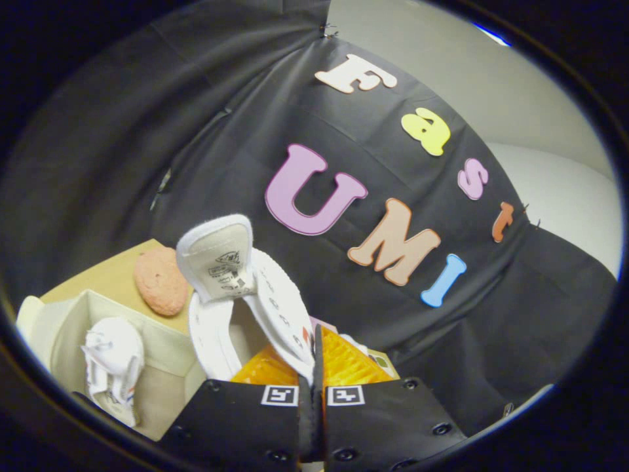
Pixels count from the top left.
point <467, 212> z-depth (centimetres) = 84.2
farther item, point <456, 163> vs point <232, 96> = point <456, 163>
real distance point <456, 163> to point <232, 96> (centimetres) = 102.1
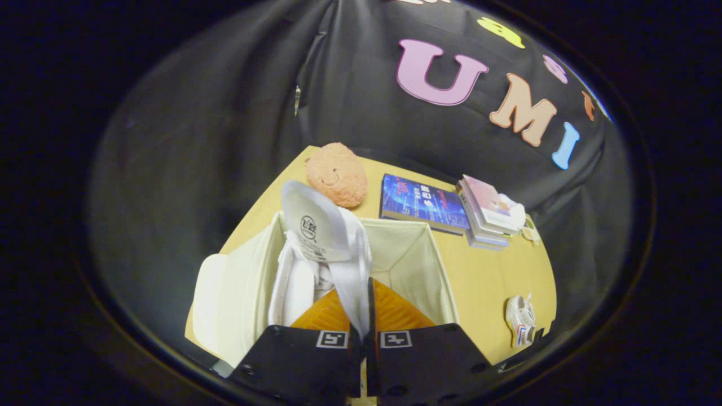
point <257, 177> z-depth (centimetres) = 66.0
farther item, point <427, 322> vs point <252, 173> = point <252, 173>
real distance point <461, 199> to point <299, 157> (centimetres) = 55.4
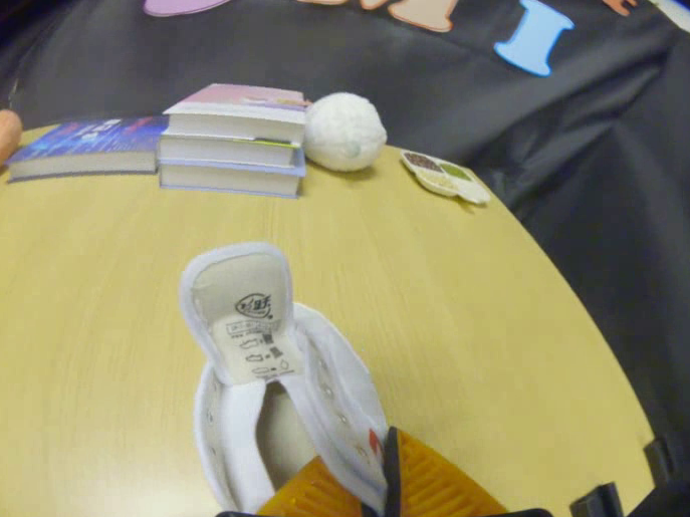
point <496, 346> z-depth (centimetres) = 28.4
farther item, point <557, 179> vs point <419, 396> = point <557, 179>
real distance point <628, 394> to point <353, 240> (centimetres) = 43.9
